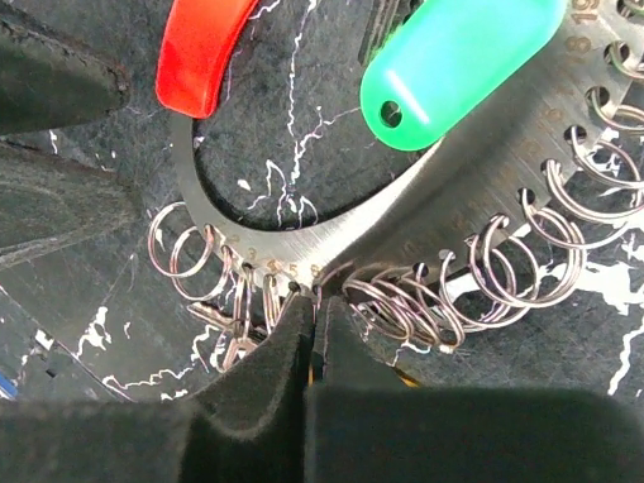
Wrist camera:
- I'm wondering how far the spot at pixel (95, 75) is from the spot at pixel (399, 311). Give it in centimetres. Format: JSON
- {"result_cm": 9.3}
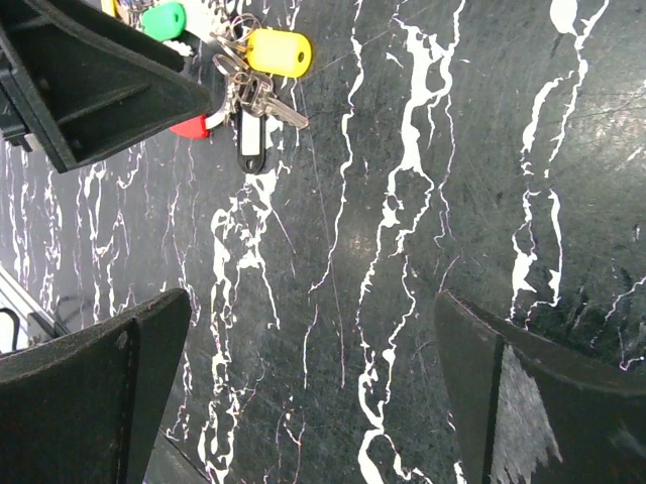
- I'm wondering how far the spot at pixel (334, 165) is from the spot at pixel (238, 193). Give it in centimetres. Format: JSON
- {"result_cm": 8.1}
